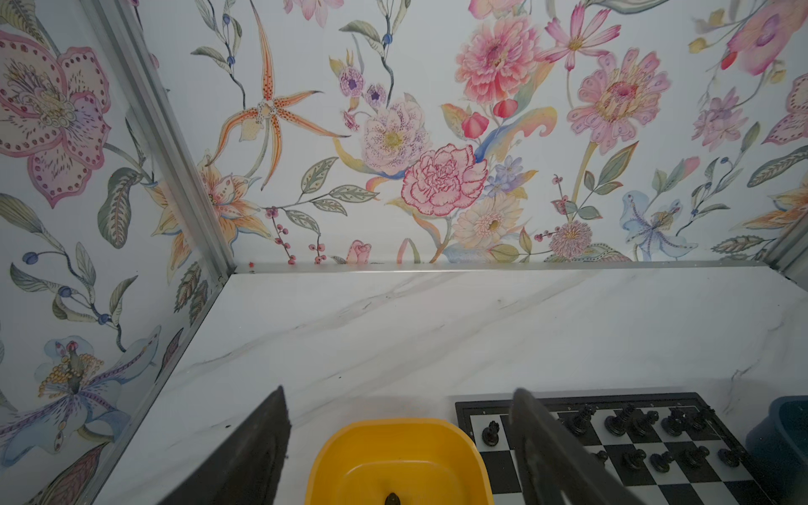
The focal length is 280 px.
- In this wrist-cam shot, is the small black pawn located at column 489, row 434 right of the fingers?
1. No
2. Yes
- 2.
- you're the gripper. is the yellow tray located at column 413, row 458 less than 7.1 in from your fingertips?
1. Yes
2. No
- 2.
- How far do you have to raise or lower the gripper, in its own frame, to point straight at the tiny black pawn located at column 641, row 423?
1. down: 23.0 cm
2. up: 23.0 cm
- 1.
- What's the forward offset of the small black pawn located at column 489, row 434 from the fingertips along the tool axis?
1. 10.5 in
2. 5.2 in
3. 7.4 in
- 2.
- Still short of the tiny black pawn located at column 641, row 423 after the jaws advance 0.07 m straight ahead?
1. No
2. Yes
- 2.
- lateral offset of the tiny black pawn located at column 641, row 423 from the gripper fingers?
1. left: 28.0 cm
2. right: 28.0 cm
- 2.
